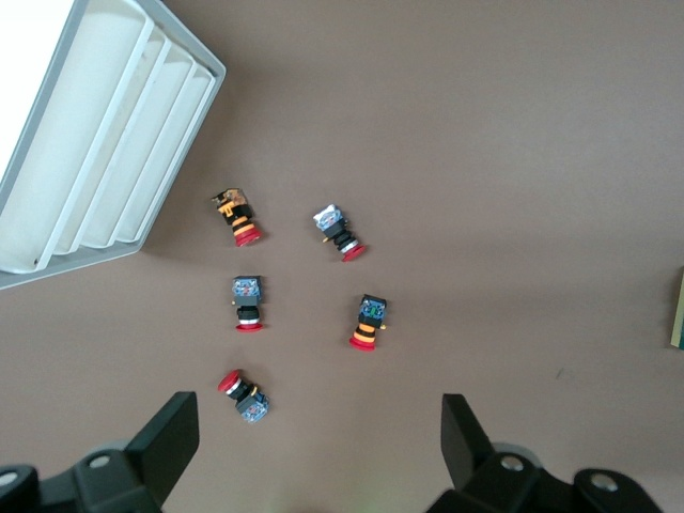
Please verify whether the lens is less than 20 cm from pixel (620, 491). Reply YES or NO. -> YES
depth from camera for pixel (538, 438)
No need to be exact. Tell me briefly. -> Approximately 64 cm.
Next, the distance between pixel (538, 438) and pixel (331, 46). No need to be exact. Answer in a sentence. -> I get 65 cm.
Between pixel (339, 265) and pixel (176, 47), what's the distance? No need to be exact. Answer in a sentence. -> They're about 33 cm apart.
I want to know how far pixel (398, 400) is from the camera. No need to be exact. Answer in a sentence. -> The camera is 63 cm from pixel (398, 400).
